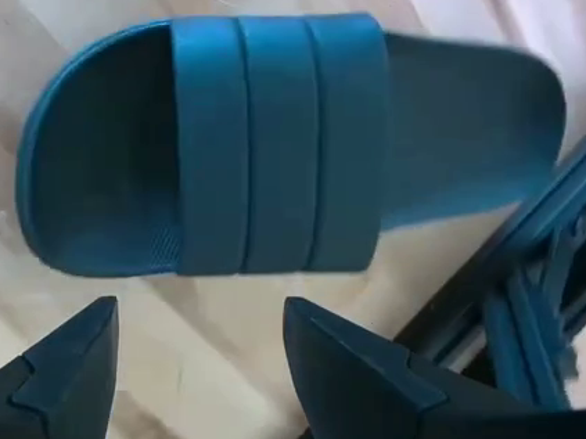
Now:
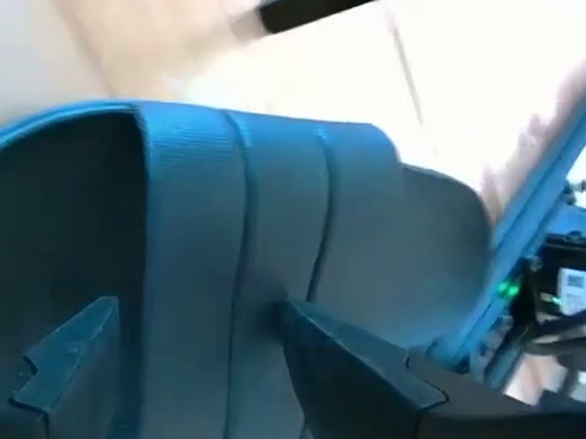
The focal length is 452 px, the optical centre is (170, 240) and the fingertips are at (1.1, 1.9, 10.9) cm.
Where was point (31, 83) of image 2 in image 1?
[110, 13]
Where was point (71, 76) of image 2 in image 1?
[140, 4]
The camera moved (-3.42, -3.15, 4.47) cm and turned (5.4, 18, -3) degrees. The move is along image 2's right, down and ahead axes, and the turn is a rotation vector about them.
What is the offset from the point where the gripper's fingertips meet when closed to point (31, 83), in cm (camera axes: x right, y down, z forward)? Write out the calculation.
Match in image 1: (110, 13)
Lens distortion: small
With the camera's turn undone = (110, 13) rotated by (-5.4, -18, 3) degrees = (-28, 40)
Parallax in x = -28 - 31 = -59 px
Pixels from centre = -28 - 170 = -198 px
Depth = (focal length × move right - pixels from centre × move ahead) / parallax = (452 × (-3.42) - (-198) × 4.47) / (-59) = (-1545.84 - (-885.06)) / (-59) = -660.78 / (-59) = 11.2 cm
Right of the camera = (x - centre x) × depth / focal length = (31 - 170) × 11.2 / 452 = -3.4 cm
Down from the camera = (y - centre y) × depth / focal length = (83 - 240) × 11.2 / 452 = -3.9 cm
From the fingertips = (right, down, depth) - fingertips = (-3.4, -3.9, 11.2) - (1.1, 1.9, 10.9) = (-4.5, -5.8, 0.3) cm
Between the fingers? no
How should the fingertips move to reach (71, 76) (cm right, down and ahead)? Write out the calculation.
Match in image 1: (140, 4)
Lens distortion: small
With the camera's turn undone = (140, 4) rotated by (-5.4, -18, 3) degrees = (6, 37)
Parallax in x = 6 - 71 = -65 px
Pixels from centre = 6 - 170 = -164 px
Depth = (focal length × move right - pixels from centre × move ahead) / parallax = (452 × (-3.42) - (-164) × 4.47) / (-65) = (-1545.84 - (-733.08)) / (-65) = -812.76 / (-65) = 12.5 cm
Right of the camera = (x - centre x) × depth / focal length = (71 - 170) × 12.5 / 452 = -2.7 cm
Down from the camera = (y - centre y) × depth / focal length = (76 - 240) × 12.5 / 452 = -4.5 cm
From the fingertips = (right, down, depth) - fingertips = (-2.7, -4.5, 12.5) - (1.1, 1.9, 10.9) = (-3.8, -6.4, 1.6) cm
Between the fingers? no
